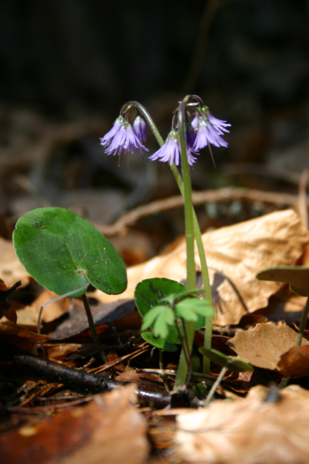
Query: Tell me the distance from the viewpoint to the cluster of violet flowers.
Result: 0.157 m
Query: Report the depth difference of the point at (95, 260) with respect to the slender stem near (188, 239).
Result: 0.025 m
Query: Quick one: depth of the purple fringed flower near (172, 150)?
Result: 0.156 m
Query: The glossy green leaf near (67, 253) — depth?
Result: 0.171 m
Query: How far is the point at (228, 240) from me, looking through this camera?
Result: 0.225 m
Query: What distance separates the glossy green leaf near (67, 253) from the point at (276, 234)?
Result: 0.105 m
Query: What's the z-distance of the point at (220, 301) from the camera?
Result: 0.201 m
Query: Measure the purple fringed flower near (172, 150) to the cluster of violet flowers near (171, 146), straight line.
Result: 0.002 m
